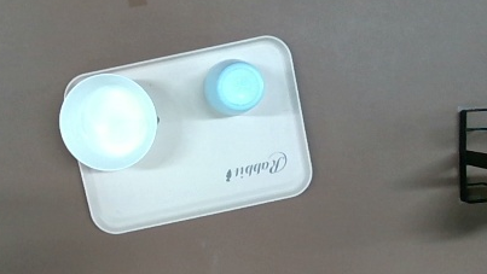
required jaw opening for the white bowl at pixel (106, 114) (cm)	12
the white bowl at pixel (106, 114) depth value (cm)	61
